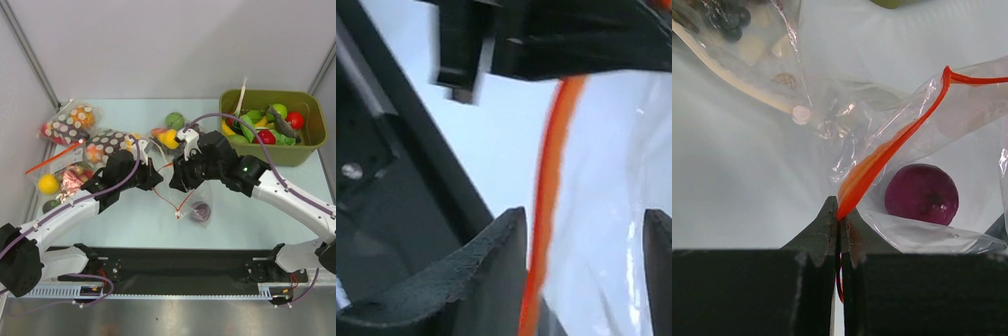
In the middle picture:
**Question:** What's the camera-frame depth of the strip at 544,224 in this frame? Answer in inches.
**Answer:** 16 inches.

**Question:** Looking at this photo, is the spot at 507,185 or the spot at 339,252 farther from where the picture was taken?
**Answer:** The spot at 339,252.

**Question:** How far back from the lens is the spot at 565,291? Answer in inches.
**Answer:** 15 inches.

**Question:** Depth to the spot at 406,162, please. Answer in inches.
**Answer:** 17 inches.

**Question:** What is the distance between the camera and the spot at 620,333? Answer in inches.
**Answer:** 15 inches.

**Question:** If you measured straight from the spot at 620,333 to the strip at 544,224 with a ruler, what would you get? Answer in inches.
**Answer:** 4 inches.

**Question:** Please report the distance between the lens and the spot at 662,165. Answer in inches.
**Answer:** 14 inches.

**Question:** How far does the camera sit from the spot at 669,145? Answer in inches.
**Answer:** 14 inches.

